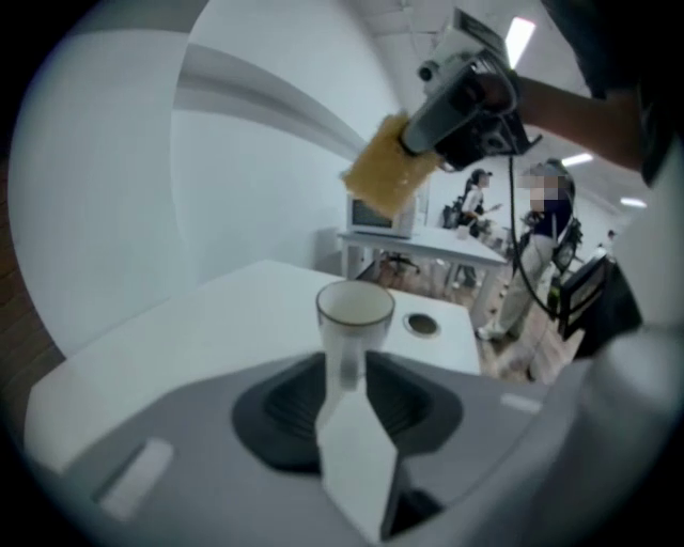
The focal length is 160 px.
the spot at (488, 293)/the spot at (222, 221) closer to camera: the spot at (222, 221)
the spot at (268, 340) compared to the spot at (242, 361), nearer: the spot at (242, 361)
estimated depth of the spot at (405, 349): 19.5 cm
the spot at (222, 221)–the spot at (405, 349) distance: 70.9 cm
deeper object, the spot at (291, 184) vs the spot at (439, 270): the spot at (439, 270)
